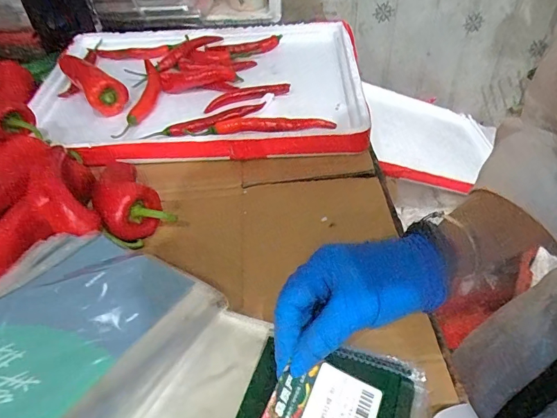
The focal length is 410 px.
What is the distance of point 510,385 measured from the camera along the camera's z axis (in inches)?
17.77

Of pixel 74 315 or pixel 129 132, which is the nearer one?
pixel 74 315

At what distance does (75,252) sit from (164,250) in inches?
3.29

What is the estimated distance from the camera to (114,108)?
0.524 metres

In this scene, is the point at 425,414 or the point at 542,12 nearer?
the point at 425,414

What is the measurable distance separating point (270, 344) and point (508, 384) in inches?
12.30

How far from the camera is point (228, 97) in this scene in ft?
1.732

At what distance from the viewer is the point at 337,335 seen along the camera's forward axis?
27.3 cm

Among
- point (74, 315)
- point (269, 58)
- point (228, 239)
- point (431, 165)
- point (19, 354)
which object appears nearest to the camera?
point (19, 354)

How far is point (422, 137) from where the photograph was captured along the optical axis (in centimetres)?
93.1

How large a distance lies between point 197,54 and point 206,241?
1.076 feet

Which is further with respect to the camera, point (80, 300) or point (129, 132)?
point (129, 132)

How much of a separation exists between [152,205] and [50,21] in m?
0.423

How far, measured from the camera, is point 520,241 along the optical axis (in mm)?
300

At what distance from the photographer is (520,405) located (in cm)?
42.7

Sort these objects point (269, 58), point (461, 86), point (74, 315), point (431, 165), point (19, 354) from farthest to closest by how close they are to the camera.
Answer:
point (461, 86)
point (431, 165)
point (269, 58)
point (74, 315)
point (19, 354)

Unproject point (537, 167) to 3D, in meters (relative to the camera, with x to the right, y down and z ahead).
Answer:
(0.198, -0.032, 0.312)

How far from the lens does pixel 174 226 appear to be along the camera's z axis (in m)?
0.410

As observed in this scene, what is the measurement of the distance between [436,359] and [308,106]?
1.076ft

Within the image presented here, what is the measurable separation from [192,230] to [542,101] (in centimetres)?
32.6

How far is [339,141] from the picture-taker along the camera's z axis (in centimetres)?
45.8

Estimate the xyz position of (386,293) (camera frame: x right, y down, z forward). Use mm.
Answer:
(74, 58, 279)

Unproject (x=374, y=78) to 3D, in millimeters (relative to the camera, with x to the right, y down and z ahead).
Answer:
(243, -331, 1034)
